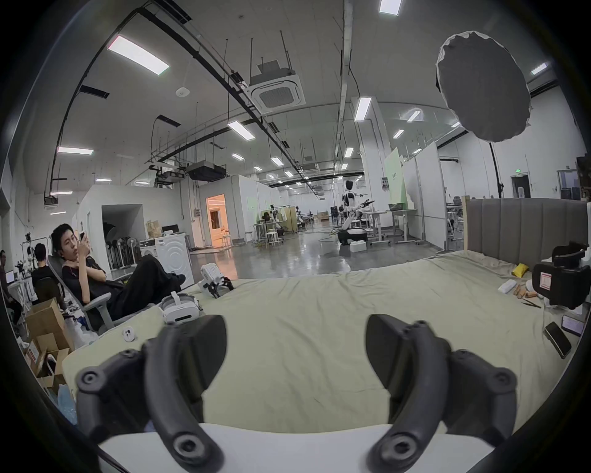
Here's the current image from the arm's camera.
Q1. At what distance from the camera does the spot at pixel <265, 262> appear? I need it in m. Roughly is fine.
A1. 3.7

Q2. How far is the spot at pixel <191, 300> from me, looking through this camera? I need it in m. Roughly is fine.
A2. 0.7

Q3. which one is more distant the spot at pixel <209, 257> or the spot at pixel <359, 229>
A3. spot at pixel <209, 257>

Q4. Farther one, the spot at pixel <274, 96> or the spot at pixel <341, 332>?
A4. spot at pixel <274, 96>

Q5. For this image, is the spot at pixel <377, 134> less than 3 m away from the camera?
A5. Nope

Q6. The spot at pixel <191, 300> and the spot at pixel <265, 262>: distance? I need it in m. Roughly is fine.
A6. 3.1

